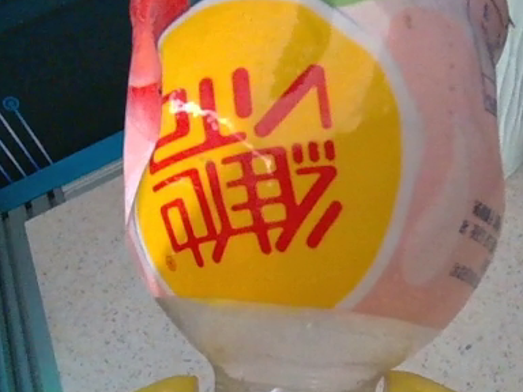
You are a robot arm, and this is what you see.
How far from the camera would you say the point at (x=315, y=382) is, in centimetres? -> 7.5 cm
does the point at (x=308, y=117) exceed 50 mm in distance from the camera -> yes
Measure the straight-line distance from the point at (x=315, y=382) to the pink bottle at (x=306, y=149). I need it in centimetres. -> 3.3 cm
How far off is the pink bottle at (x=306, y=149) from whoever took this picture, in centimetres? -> 7.1 cm
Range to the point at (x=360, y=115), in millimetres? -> 71 mm
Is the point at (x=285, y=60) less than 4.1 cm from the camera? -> no
